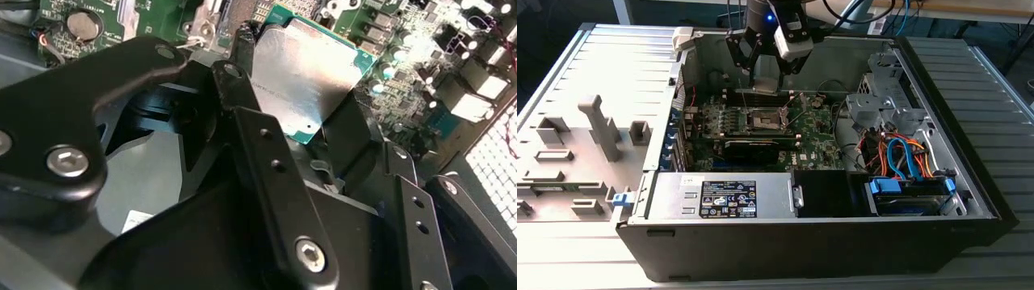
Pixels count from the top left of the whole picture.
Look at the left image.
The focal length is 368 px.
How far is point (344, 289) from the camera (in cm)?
6.9
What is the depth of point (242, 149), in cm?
8.2
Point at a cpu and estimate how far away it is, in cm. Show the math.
Pixel: (303, 74)
Edge pixels: (253, 52), (340, 101)
Size in the image = √((340 − 253)² + (101 − 52)²) = 100 px
Real size ≈ 4.1 cm
Depth = focal length × real size / size in the image = 368 × 4.1 / 100 = 15.1 cm
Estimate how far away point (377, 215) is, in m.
0.092
